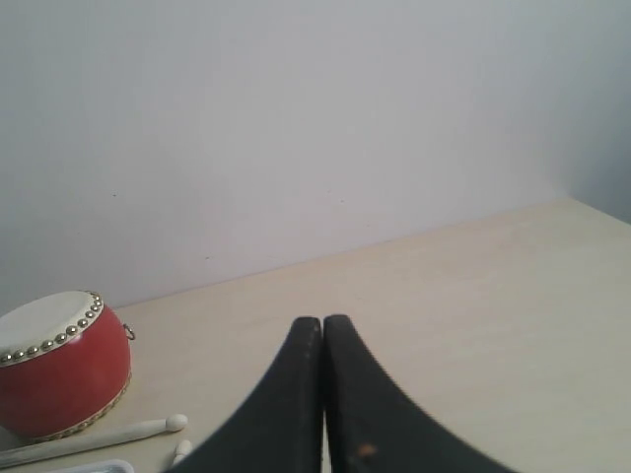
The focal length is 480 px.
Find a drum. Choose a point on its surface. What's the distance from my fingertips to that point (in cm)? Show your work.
Where the fingertips would meet: pixel (320, 354), depth ≈ 12.0 cm
Drum: pixel (62, 378), depth ≈ 44.7 cm
Forward = object depth − fingertip depth = 44.7 − 12.0 = 32.7 cm
Right of the fingertips ≈ -23.0 cm
Down from the fingertips ≈ 11.3 cm
Total distance = √(forward² + right² + down²) = √(32.7² + (-23.0)² + 11.3²) = 41.5 cm
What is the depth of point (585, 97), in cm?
65.6
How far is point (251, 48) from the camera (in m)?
0.580
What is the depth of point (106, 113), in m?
0.591
